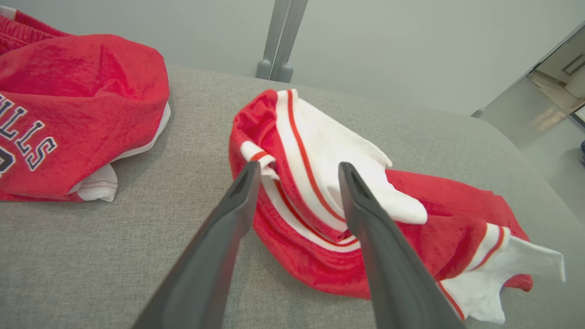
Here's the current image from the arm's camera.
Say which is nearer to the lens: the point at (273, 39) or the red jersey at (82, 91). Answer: the red jersey at (82, 91)
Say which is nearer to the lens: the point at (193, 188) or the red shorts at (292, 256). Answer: the red shorts at (292, 256)
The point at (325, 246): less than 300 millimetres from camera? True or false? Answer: true
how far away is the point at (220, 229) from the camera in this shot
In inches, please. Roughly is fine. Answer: 3 inches
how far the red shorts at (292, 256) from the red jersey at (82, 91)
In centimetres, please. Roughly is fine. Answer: 21 centimetres
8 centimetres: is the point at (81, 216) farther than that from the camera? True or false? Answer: true
